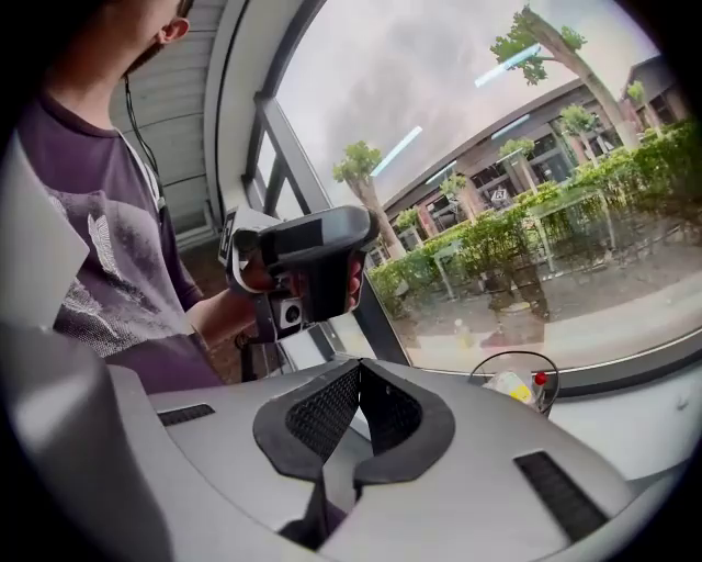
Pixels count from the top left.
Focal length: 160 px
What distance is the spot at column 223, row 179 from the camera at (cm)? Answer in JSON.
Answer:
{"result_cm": 125.5}
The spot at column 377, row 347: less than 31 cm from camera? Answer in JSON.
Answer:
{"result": false}
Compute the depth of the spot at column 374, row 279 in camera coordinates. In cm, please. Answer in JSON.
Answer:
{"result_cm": 80.8}
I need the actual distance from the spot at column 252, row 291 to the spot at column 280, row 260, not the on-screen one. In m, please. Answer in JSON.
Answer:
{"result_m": 0.047}
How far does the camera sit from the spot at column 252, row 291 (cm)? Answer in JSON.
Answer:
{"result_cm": 14.1}
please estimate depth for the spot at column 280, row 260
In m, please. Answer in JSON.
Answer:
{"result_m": 0.127}
